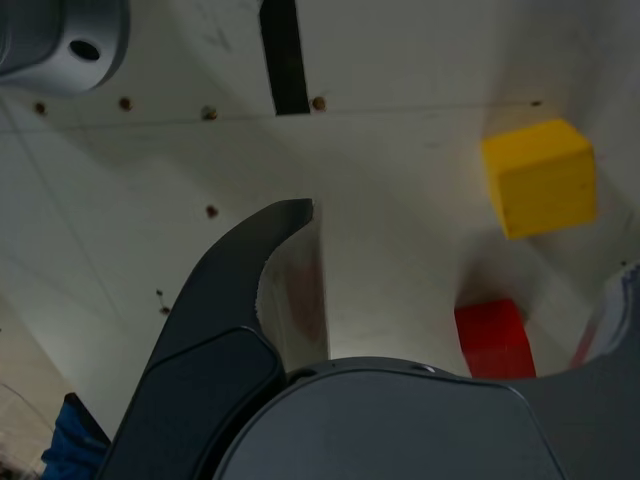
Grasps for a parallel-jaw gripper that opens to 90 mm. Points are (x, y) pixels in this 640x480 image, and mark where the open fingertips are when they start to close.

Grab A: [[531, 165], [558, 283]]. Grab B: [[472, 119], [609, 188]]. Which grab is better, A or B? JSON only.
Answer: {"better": "B", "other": "finger_hits_object"}

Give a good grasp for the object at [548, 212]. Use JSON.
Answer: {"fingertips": [[468, 185], [597, 152]]}

